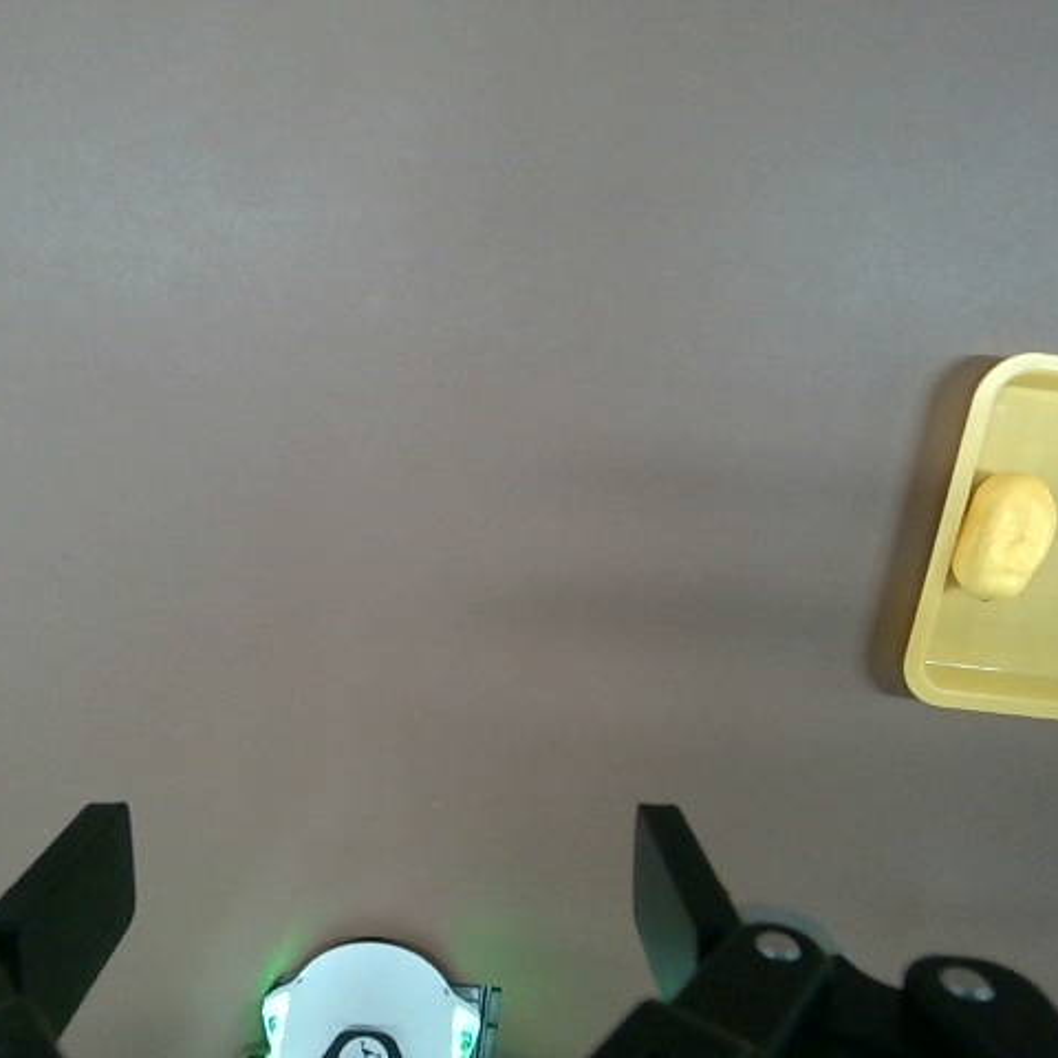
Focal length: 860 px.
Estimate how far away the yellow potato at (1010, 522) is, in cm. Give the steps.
True span: about 9.2 cm
Endpoints: (981, 598), (1029, 474)
Apparent span = sqrt((1029 - 981)^2 + (598 - 474)^2) = 133 px
Distance from the camera = focal length * true span / apparent span = 860 * 9.2 / 133 = 59.5 cm
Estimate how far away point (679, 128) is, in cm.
57.0
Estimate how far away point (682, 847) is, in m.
0.132
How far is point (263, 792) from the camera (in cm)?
69.4
